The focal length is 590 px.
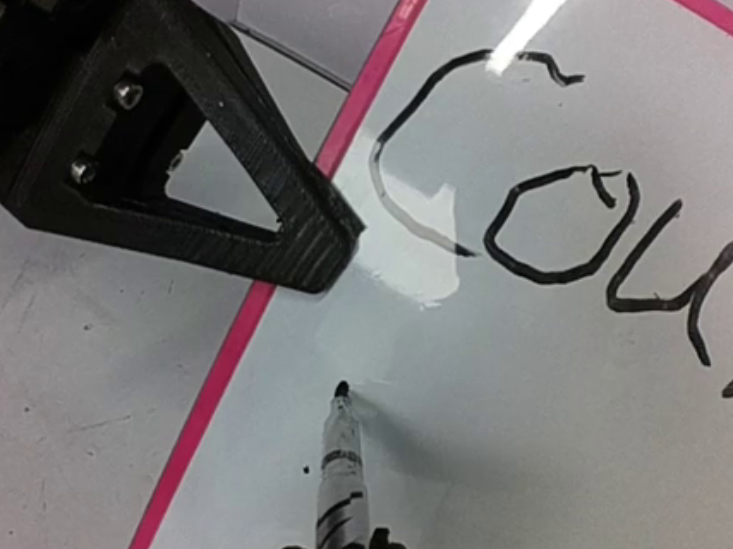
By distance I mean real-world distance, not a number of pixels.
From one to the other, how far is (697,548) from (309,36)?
2.204 feet

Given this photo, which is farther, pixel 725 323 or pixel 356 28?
pixel 356 28

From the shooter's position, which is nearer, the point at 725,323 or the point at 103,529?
the point at 725,323

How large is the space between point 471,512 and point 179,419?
0.664ft

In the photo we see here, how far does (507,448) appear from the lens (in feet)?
0.458

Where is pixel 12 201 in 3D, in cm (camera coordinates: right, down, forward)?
(-8.5, -1.8, 12.4)

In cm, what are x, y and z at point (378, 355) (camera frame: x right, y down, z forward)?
(0.3, 2.0, 14.3)

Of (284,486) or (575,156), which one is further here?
(284,486)

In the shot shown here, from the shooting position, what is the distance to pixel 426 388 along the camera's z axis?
0.142m

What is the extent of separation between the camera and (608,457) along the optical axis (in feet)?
0.441

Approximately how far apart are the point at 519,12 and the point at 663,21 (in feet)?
0.118

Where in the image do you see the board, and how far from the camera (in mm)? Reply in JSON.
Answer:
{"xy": [627, 428], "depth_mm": 133}

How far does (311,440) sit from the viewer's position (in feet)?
0.488

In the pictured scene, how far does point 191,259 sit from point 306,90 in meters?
0.494

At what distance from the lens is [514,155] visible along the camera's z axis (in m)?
0.132

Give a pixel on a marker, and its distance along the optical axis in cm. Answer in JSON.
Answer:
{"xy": [340, 496], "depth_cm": 10.4}

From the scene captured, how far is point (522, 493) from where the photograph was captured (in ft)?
0.458

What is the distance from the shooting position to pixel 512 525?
0.141 m

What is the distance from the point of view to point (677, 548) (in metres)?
0.132
